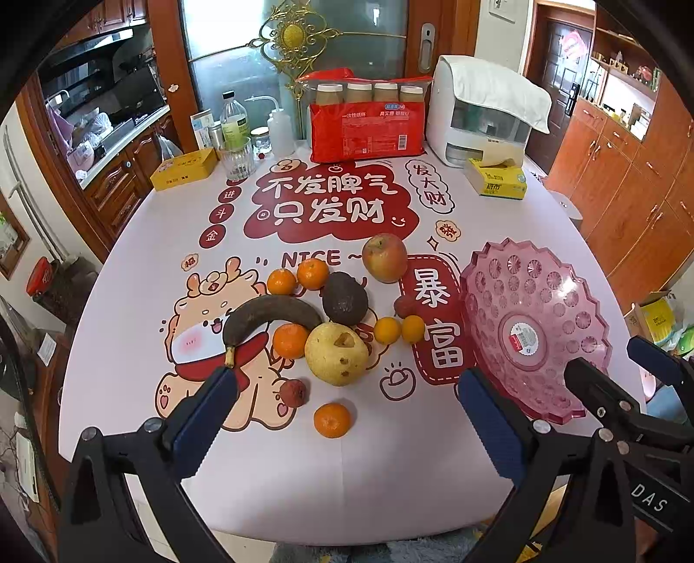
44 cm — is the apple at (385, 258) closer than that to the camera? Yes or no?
yes
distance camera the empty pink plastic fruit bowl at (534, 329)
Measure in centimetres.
33
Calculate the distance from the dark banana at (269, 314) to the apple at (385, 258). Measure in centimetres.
17
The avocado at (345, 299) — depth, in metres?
0.32
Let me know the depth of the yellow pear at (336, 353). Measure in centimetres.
27
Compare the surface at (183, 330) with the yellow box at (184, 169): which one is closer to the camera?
surface at (183, 330)
